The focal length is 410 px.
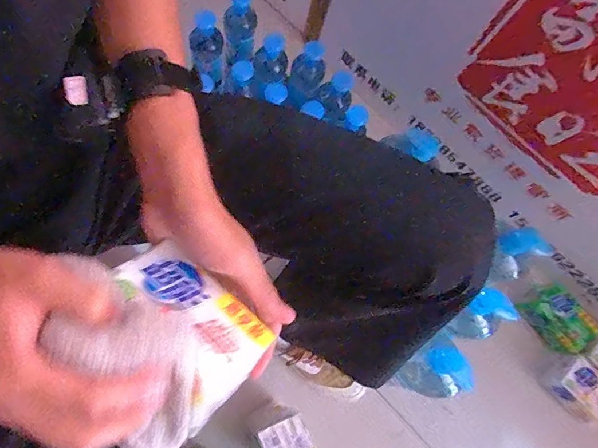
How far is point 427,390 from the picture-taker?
2.175 feet

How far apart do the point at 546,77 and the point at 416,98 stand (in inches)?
9.27

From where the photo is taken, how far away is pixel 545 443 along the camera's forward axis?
82.8 cm

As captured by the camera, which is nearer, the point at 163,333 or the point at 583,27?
the point at 163,333

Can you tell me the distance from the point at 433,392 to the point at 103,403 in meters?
0.577

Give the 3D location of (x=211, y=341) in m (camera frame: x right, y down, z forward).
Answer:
(-0.058, 0.075, 0.253)

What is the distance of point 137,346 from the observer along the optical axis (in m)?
0.207

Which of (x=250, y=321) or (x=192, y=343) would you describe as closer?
(x=192, y=343)

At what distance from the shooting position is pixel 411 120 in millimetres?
869

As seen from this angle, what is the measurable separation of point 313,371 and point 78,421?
55.5cm

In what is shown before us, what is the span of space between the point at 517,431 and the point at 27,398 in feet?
2.877

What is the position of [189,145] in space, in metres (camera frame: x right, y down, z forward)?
(-0.081, -0.057, 0.288)

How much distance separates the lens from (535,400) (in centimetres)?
82.8

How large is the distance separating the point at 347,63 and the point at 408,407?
696mm

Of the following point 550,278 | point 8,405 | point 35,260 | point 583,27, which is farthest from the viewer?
point 550,278

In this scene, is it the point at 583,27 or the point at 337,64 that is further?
the point at 337,64

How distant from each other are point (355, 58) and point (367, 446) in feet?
2.502

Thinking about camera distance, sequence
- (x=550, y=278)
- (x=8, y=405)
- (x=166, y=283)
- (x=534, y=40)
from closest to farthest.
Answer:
(x=8, y=405)
(x=166, y=283)
(x=534, y=40)
(x=550, y=278)

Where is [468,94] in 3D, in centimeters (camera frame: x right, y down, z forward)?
(28.5, -22.4, 76.1)

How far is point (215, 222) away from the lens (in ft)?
0.893

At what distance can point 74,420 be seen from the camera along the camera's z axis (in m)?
0.196

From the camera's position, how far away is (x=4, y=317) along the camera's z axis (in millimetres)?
196

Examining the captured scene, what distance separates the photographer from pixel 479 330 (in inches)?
27.10
